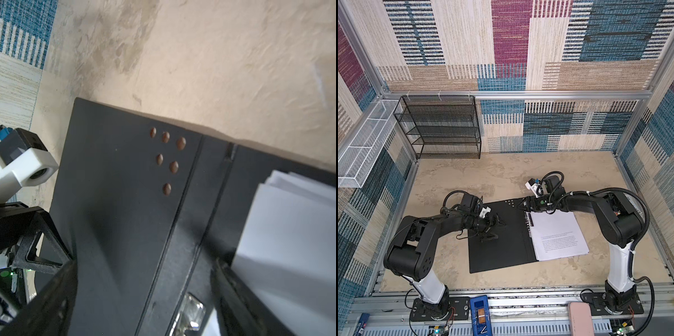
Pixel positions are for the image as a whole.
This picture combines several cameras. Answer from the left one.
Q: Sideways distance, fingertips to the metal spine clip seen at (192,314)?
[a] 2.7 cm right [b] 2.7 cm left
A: [a]
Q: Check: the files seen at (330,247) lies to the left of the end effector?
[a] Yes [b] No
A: [b]
